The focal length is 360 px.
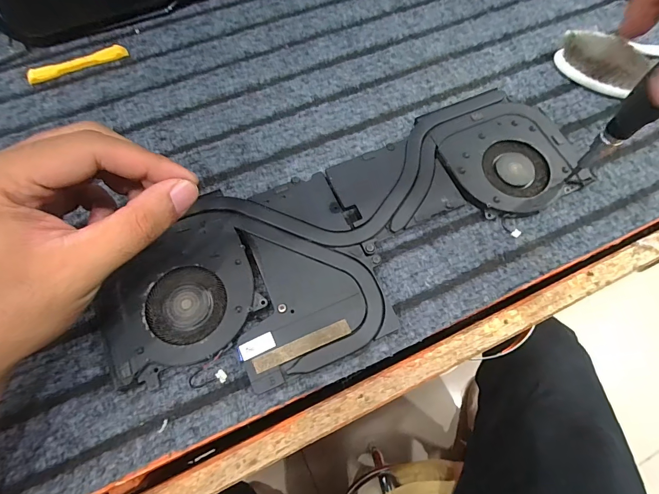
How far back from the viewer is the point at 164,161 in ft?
0.587

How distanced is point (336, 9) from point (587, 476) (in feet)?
1.750

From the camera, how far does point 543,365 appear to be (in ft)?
1.531

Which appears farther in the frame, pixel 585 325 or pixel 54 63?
pixel 585 325

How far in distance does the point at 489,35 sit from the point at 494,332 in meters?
0.268

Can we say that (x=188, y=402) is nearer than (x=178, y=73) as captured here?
Yes

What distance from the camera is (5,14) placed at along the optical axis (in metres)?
0.286

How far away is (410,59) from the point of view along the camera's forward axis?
319 mm

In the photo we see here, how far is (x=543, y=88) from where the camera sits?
1.014 feet

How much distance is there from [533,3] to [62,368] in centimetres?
48.7

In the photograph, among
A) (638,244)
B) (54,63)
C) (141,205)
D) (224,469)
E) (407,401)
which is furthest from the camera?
(407,401)

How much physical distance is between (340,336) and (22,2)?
1.179ft

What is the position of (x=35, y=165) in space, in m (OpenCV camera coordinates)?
(-0.117, -0.032, 0.146)

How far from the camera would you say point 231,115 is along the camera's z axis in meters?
0.293

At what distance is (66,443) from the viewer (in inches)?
8.12

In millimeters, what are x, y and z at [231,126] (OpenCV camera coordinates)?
(-78, -96, 289)

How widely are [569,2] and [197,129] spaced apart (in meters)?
0.366

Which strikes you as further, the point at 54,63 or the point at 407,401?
the point at 407,401

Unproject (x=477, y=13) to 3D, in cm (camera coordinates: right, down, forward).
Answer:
(14.0, -22.0, 34.3)

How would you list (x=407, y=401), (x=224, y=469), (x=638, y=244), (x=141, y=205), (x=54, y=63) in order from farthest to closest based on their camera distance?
1. (x=407, y=401)
2. (x=54, y=63)
3. (x=638, y=244)
4. (x=224, y=469)
5. (x=141, y=205)

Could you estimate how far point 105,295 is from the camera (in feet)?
0.728

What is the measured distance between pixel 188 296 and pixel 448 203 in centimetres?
18.4

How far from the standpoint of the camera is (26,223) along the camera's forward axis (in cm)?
14.9
